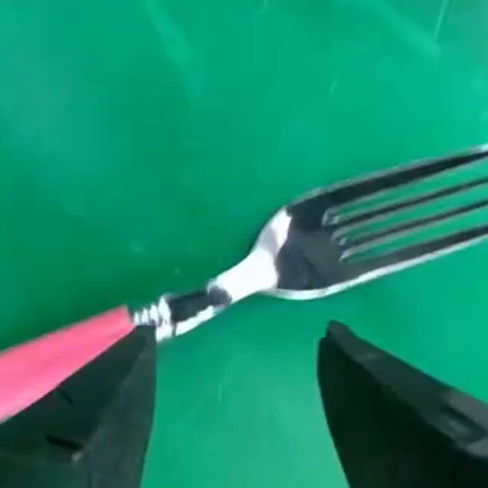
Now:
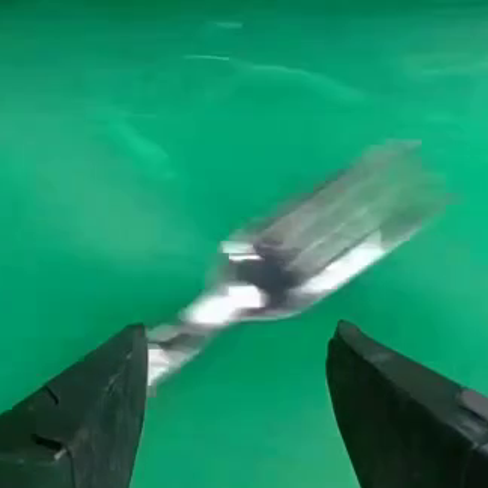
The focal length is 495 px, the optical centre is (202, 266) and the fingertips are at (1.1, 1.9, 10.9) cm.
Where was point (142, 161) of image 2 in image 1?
[181, 68]
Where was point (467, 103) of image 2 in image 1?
out of view
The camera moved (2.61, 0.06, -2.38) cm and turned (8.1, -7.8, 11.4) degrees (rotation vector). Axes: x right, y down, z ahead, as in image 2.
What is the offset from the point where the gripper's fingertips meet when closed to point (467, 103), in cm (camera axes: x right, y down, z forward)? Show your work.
Match in image 1: out of view, so can't triangulate
Depth ≈ 14.3 cm
Right of the camera ≈ 7.8 cm
Down from the camera ≈ -4.8 cm
From the fingertips = (right, down, depth) - fingertips = (7.8, -4.8, 14.3) - (1.1, 1.9, 10.9) = (6.7, -6.7, 3.4) cm
Between the fingers? no
